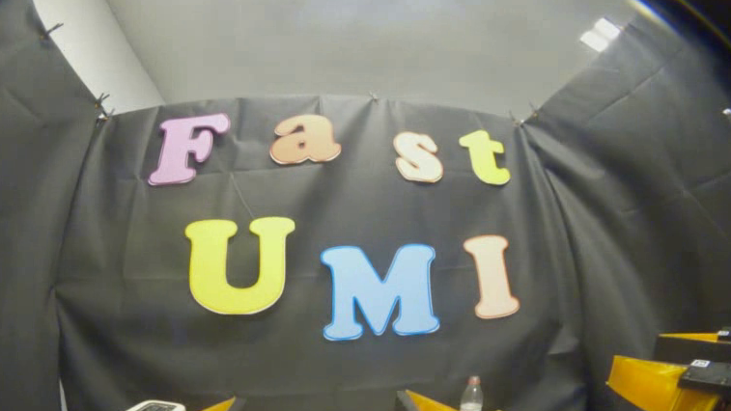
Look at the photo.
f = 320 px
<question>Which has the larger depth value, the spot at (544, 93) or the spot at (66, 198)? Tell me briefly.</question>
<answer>My answer is the spot at (544, 93).</answer>
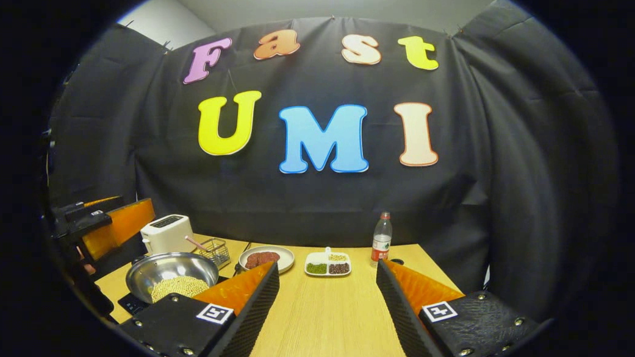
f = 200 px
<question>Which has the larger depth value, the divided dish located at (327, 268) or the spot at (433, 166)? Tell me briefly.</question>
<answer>My answer is the spot at (433, 166).</answer>
